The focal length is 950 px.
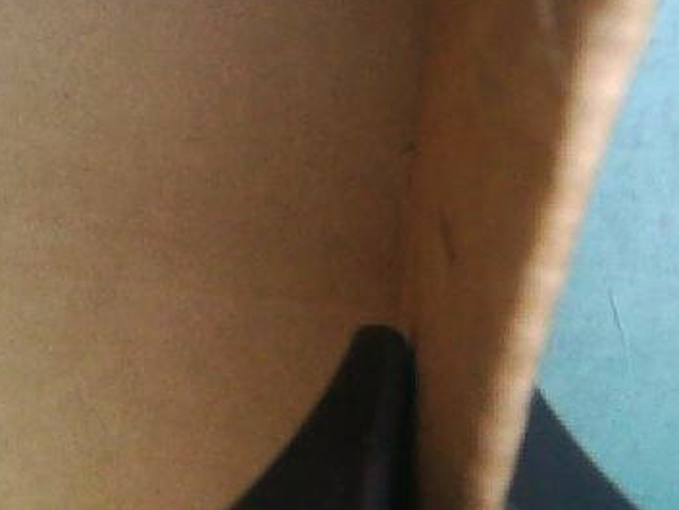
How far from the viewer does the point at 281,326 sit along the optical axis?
184 mm

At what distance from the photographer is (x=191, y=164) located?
17.3cm

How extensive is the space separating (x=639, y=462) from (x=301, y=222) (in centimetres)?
9.3

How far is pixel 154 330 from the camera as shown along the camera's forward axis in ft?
0.607

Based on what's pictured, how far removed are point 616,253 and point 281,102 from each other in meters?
0.079

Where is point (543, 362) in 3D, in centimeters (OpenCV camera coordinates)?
(4.3, 2.3, 20.2)

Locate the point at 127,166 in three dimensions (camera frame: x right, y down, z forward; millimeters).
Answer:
(-38, -16, 174)

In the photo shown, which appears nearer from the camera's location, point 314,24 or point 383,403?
point 383,403

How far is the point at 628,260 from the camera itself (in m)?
0.199

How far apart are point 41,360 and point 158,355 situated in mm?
22

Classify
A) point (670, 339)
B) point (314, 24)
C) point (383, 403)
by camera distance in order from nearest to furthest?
point (383, 403) < point (314, 24) < point (670, 339)

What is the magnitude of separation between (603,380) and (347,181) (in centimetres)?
7.4

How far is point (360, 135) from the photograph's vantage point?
17.1cm

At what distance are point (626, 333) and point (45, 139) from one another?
12.3cm

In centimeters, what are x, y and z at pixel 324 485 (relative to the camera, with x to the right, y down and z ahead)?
(-0.1, 2.0, 8.5)

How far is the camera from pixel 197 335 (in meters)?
0.185

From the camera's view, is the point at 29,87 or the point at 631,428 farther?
the point at 631,428

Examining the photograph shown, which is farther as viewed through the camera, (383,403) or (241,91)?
(241,91)

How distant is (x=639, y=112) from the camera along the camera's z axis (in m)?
0.192

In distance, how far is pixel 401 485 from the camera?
10.1cm

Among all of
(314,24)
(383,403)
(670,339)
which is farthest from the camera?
(670,339)

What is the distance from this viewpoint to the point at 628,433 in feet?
0.677

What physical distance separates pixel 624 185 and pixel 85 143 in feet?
0.352
